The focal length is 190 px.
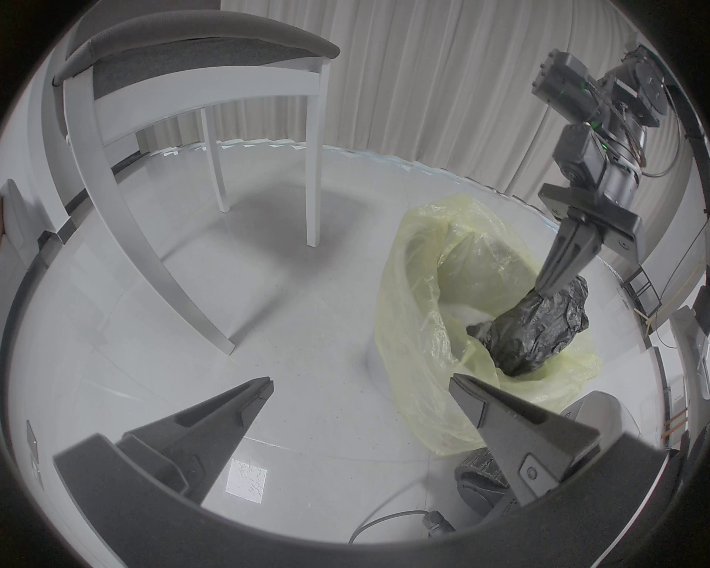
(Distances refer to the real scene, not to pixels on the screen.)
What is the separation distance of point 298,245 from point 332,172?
0.571 m

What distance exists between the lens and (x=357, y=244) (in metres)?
0.546

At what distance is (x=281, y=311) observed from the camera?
1.255 ft

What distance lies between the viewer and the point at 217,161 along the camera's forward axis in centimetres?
43.3

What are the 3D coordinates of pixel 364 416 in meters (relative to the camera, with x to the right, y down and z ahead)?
(0.015, 0.222, 0.287)

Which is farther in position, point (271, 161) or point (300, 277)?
point (271, 161)

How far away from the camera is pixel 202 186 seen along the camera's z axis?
2.181 ft

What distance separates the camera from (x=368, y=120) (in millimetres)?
1000

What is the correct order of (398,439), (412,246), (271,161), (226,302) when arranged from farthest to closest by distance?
(271,161) > (226,302) > (398,439) > (412,246)

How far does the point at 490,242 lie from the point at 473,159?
4.375 ft

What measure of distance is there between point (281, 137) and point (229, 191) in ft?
2.773

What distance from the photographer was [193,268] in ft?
1.332

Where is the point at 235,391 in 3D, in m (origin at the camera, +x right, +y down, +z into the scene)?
(-0.054, 0.048, 0.070)

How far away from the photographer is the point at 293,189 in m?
0.699

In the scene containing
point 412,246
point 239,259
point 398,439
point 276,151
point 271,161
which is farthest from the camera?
point 276,151

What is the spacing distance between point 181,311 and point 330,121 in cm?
138.5

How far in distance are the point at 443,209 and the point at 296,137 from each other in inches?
54.38

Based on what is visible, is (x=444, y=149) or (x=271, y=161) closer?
(x=271, y=161)

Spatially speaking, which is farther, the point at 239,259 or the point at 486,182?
the point at 486,182

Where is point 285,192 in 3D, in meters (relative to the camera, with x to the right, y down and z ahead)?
(-0.273, -0.366, 0.680)

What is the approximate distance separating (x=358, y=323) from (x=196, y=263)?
45.0cm

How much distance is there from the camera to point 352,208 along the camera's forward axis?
0.666 meters

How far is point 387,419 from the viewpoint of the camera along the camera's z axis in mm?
288
